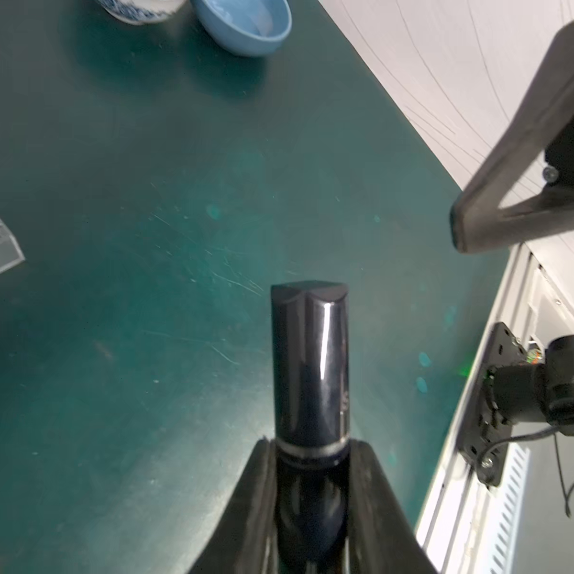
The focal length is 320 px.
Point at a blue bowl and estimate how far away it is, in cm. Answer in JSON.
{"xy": [237, 30], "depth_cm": 32.0}
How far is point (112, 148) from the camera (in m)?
0.264
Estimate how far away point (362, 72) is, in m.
0.492
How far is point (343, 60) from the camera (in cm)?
47.5
